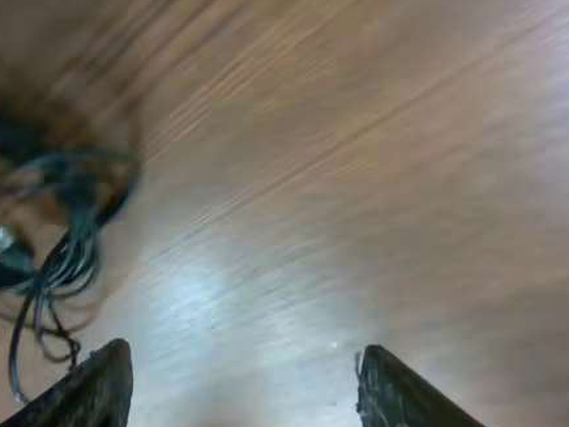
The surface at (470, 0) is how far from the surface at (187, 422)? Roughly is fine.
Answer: 346 mm
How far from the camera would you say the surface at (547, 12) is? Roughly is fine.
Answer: 144 mm
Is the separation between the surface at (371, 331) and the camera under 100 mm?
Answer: No
